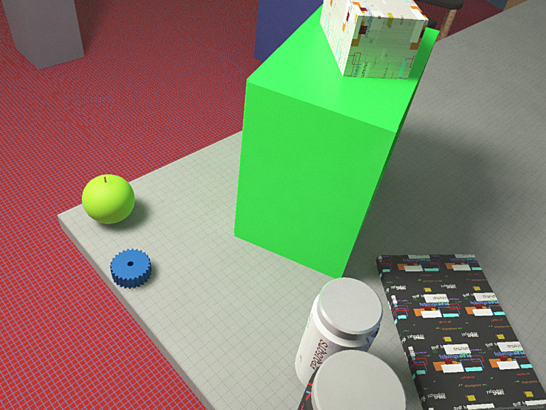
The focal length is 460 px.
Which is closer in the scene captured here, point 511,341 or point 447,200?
point 511,341

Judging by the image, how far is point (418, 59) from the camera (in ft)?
1.767

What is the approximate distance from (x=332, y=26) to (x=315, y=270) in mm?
301

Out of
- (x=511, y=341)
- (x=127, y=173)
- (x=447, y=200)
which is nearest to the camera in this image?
(x=511, y=341)

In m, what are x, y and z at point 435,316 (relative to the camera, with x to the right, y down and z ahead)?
(0.197, 0.135, 0.556)

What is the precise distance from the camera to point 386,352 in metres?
0.531

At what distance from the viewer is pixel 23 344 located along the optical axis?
3.903 feet

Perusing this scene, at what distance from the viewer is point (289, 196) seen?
535 millimetres

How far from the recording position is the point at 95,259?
0.574 metres

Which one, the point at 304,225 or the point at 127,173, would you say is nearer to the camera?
the point at 304,225

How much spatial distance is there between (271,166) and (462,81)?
69.4 centimetres

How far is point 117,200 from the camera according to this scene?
1.903ft

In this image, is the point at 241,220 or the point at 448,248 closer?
the point at 241,220

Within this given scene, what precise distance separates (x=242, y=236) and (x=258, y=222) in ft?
0.141

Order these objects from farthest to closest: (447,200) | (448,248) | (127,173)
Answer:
(127,173), (447,200), (448,248)

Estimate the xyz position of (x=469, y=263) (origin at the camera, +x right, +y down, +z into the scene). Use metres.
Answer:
(0.267, 0.079, 0.623)

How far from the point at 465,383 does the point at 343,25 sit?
40.8 cm

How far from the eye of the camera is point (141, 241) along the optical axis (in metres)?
0.601

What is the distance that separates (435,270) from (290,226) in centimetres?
20.7

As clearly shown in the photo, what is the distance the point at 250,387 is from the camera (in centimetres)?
48.3

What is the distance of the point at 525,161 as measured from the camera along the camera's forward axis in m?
0.830

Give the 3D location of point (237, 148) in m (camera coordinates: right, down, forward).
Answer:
(-0.058, -0.094, 0.760)

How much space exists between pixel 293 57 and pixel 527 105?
0.701m
